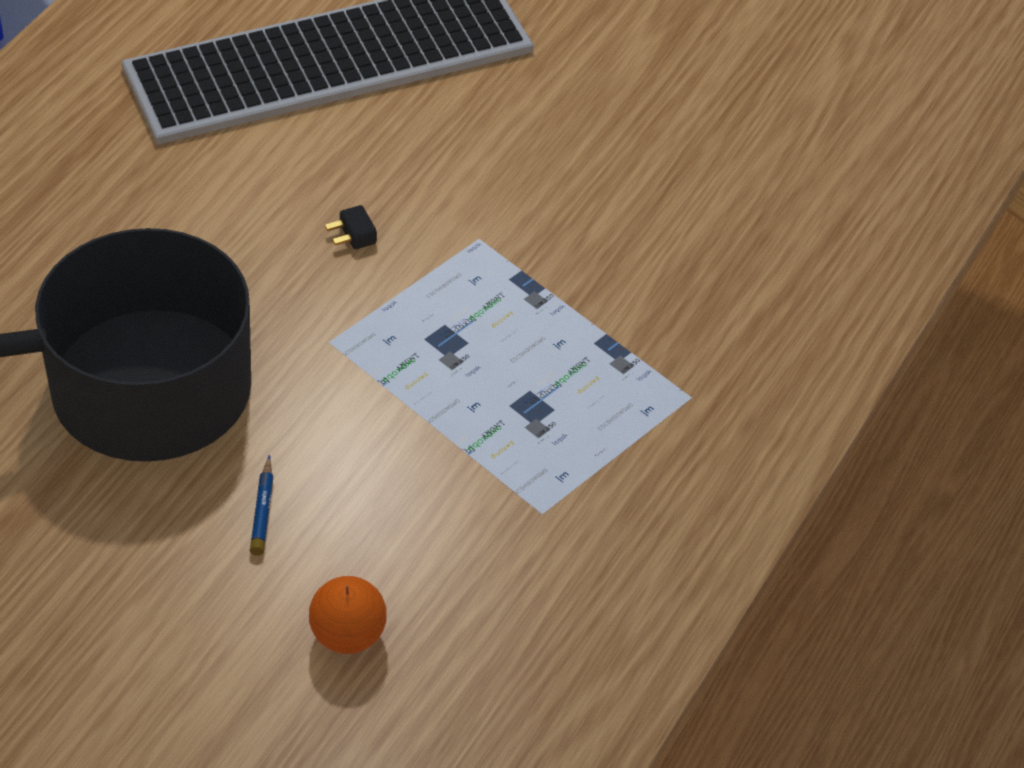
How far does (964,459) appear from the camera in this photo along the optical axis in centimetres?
320.6

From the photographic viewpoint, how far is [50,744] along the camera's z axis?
6.959ft

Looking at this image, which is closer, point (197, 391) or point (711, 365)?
point (197, 391)

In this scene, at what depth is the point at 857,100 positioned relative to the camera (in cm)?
270.1

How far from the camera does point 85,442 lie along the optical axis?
7.659ft

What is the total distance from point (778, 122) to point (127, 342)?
2.477 feet

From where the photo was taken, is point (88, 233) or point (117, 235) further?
point (88, 233)

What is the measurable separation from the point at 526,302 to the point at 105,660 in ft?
1.914

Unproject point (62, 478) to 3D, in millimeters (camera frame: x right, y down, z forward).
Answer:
(-423, 89, 2312)

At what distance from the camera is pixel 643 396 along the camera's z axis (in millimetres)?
2407

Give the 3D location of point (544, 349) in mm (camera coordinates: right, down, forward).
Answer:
(32, -34, 2442)

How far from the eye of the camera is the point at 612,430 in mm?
2377

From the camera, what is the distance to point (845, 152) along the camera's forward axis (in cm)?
264.6

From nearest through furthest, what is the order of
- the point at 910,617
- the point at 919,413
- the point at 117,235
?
1. the point at 117,235
2. the point at 910,617
3. the point at 919,413

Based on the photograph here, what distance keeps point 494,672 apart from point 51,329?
55.4 cm

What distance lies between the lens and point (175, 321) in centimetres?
244.3

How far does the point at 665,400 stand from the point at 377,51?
1.855 ft
